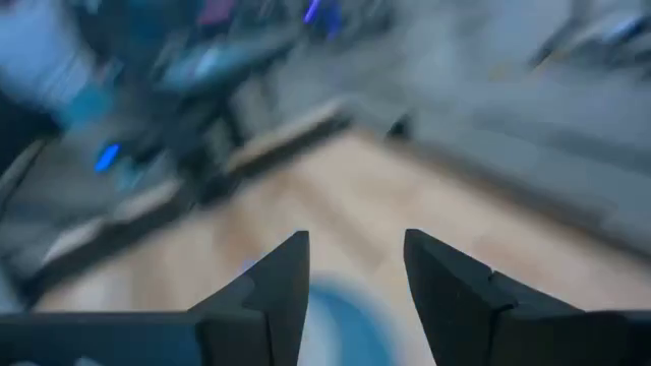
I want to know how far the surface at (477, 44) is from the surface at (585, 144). 1.53 metres
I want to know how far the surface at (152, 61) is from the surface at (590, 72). 2.64 metres
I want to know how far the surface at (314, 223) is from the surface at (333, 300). 0.16 metres
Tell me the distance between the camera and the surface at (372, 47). 3.48 metres
